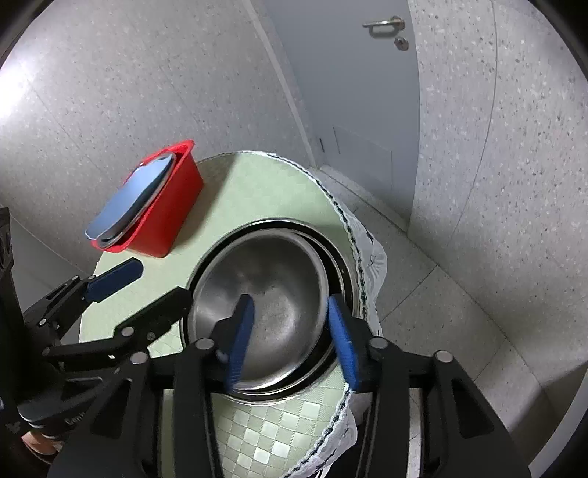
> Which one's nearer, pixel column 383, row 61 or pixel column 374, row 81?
pixel column 383, row 61
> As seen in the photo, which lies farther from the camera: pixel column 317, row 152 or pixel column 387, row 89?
pixel column 317, row 152
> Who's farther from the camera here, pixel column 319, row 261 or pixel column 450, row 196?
pixel column 450, row 196
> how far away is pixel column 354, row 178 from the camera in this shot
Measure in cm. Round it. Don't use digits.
one hundred thirty-six centimetres
